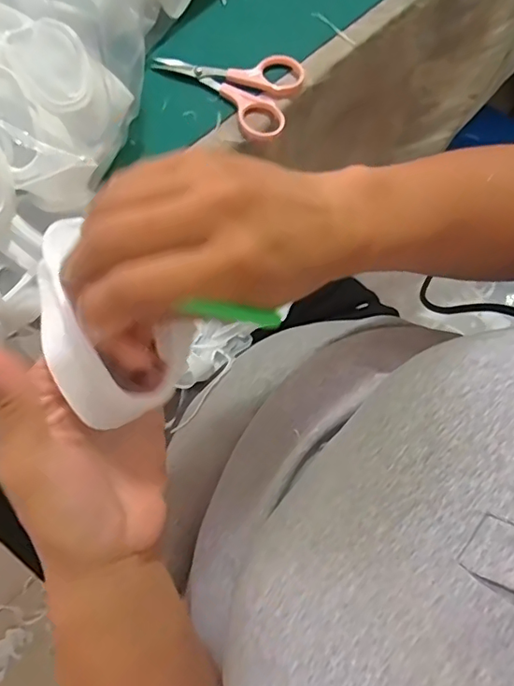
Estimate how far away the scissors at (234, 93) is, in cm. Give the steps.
Opposite edges: (152, 69), (302, 65)
Physical size across the view ≈ 10.9 cm
Apparent size = √((302 - 152)² + (69 - 65)²) = 150 px
Focal length ≈ 520 px
Depth = focal length × physical size / apparent size = 520 × 10.9 / 150 = 37.8 cm
